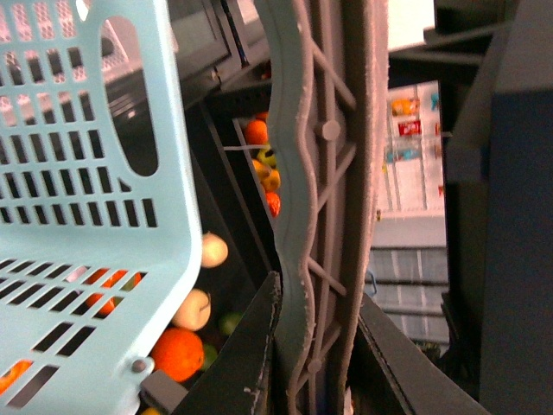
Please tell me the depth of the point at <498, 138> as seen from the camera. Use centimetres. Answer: 24.1 centimetres.
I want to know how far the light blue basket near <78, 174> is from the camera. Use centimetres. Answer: 27.3 centimetres.
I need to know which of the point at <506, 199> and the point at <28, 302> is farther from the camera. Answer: The point at <506, 199>.
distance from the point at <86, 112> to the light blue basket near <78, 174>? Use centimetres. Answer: 4.9 centimetres.
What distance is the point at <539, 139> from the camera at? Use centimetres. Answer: 23.0 centimetres.
